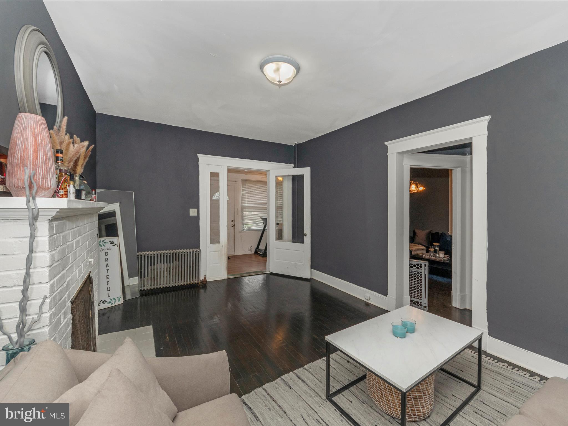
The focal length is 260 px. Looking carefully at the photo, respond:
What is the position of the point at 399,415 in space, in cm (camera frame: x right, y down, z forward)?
(76, 132, 171)

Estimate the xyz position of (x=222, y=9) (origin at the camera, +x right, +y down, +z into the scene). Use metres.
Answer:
(-0.42, -1.39, 1.79)

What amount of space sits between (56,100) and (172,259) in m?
2.87

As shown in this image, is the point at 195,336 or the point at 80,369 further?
the point at 195,336

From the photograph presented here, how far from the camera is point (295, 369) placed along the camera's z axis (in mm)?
2229

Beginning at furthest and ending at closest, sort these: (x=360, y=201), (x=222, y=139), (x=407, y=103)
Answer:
(x=222, y=139) > (x=360, y=201) > (x=407, y=103)

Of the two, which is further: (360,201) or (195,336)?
(360,201)

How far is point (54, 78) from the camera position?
1881 millimetres

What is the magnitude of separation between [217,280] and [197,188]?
5.60 feet

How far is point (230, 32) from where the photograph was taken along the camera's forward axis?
79.2 inches

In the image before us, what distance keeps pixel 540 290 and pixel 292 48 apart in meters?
2.94

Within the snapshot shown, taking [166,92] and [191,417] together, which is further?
[166,92]

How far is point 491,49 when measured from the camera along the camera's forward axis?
7.21ft

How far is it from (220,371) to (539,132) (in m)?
3.05

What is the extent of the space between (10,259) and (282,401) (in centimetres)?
180

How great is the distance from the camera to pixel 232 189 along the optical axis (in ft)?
23.9

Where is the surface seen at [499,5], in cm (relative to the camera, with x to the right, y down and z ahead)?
(144, -138, 174)

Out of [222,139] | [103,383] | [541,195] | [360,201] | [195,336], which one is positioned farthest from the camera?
[222,139]

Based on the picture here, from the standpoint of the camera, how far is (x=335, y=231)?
4.51 meters

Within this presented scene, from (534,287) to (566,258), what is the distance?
1.13 ft

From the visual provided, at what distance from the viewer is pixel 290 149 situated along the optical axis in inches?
219

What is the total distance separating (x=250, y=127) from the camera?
4.41 meters

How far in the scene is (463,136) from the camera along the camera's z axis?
2719 millimetres
